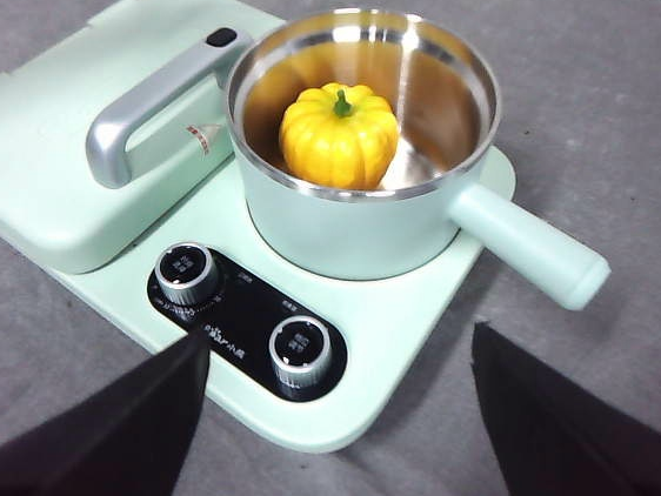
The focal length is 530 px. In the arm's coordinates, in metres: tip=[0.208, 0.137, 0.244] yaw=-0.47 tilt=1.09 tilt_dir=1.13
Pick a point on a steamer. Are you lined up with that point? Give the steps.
Steamer: pixel (347, 229)
Spot straight below the gripper: below the picture
Offset right in the picture ≈ -0.001 m
Offset up in the picture ≈ 0.123 m
Picture right, in the arm's axes = (cos(yaw), sin(yaw)) = (cos(-0.47), sin(-0.47)) = (0.892, -0.453)
Picture up, in the arm's axes = (-sin(yaw), cos(yaw)) = (0.453, 0.892)
Move = offset right · picture right + offset up · picture up = -0.001 · (0.892, -0.453) + 0.123 · (0.453, 0.892) = (0.055, 0.110) m
New position = tip + move = (0.208, 0.137) + (0.055, 0.110) = (0.263, 0.247) m
Distance to move = √(0.055² + 0.110²) = 0.123 m
Lined up (within 0.02 m)? 0.123 ≥ 0.02, so no
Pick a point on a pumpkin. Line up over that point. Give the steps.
Pumpkin: pixel (339, 135)
Spot straight below the gripper: below the picture
Offset right in the picture ≈ -0.006 m
Offset up in the picture ≈ 0.199 m
Picture right, in the arm's axes = (cos(yaw), sin(yaw)) = (cos(-0.47), sin(-0.47)) = (0.892, -0.453)
Picture up, in the arm's axes = (-sin(yaw), cos(yaw)) = (0.453, 0.892)
Move = offset right · picture right + offset up · picture up = -0.006 · (0.892, -0.453) + 0.199 · (0.453, 0.892) = (0.085, 0.180) m
New position = tip + move = (0.208, 0.137) + (0.085, 0.180) = (0.293, 0.317) m
Distance to move = √(0.085² + 0.180²) = 0.199 m
Lined up before moving (within 0.02 m)? 0.199 ≥ 0.02, so no
